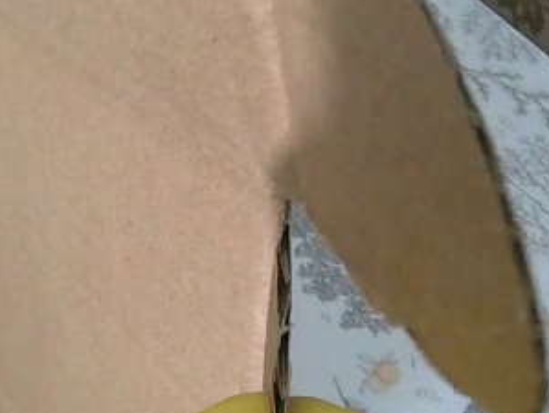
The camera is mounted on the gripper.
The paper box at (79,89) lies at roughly 0.120 metres from the camera.
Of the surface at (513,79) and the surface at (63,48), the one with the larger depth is the surface at (513,79).
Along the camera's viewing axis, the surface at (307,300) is 0.372 metres out.
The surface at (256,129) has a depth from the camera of 0.087 metres.
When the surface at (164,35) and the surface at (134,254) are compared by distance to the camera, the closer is the surface at (164,35).
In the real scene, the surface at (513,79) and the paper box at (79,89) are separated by 0.403 metres, point to point.
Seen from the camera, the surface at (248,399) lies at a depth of 0.089 metres.
